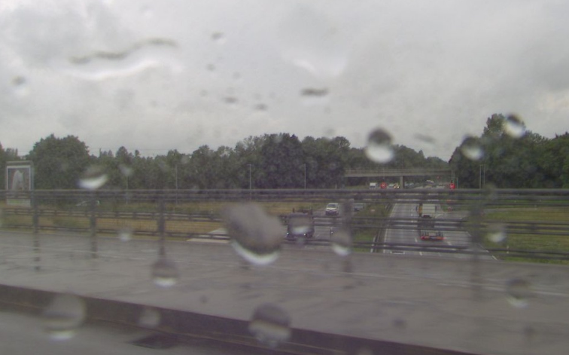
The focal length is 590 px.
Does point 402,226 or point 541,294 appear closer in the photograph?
point 541,294

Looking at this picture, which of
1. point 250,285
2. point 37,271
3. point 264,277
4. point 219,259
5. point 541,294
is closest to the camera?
point 541,294

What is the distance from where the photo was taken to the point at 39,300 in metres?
7.39

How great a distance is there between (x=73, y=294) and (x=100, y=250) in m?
3.96

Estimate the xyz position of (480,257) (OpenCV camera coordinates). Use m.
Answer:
(2.97, 1.17, 8.87)

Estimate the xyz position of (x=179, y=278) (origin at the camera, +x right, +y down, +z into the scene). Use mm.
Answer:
(-1425, 1327, 7945)

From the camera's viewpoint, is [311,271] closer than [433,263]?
Yes

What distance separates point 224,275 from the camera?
8060 millimetres

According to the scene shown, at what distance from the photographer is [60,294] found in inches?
284

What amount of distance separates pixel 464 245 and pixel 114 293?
17.0ft

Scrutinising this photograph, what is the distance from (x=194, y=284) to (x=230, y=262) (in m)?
1.76

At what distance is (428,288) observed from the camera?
696 cm

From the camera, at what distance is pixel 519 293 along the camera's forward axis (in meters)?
6.61

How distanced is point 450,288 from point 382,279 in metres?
0.95

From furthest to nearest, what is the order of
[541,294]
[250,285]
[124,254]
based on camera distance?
[124,254] > [250,285] > [541,294]

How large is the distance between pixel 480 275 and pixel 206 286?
3968 mm

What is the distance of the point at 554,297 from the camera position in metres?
6.34

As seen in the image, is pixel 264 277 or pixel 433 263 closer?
pixel 264 277

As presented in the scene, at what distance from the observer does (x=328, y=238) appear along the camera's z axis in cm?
1026

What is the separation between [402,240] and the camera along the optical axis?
9577mm

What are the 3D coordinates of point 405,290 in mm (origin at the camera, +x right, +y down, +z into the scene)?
(1431, 1281, 6926)

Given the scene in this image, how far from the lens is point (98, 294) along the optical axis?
22.6 ft

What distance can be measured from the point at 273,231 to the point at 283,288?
3.78m
